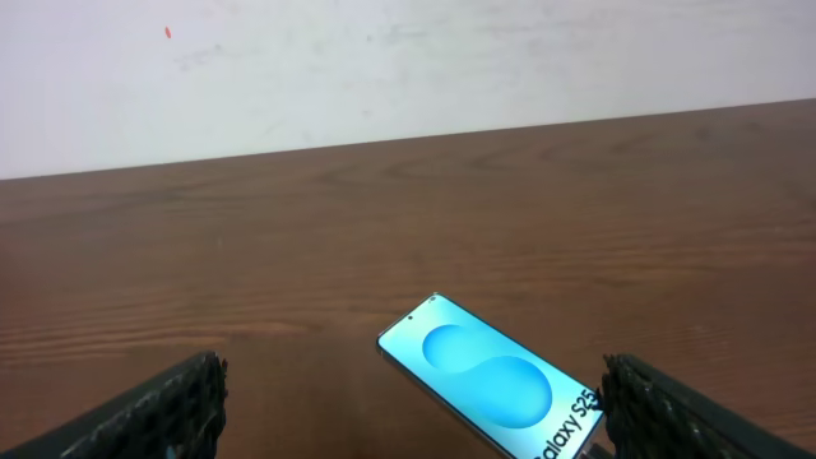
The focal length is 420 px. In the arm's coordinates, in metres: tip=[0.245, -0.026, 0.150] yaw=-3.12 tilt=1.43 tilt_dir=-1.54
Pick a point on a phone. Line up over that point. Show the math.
Phone: pixel (514, 397)
Where the gripper would land: below the image
Gap right in the image ≈ 0.059 m
Gap up in the image ≈ 0.094 m
Image right, in the arm's axes = (cos(yaw), sin(yaw)) = (cos(-3.12), sin(-3.12)) = (-1.000, -0.022)
Image up, in the arm's axes = (-sin(yaw), cos(yaw)) = (0.022, -1.000)
Move = gap right × image right + gap up × image up = 0.059 × (-1.000, -0.022) + 0.094 × (0.022, -1.000) = (-0.057, -0.095) m
Goal = tip + move = (0.245, -0.026) + (-0.057, -0.095) = (0.188, -0.121) m
Distance to move = √((-0.057)² + (-0.095)²) = 0.111 m
Already lined up (within 0.02 m)? 0.111 ≥ 0.02, so no
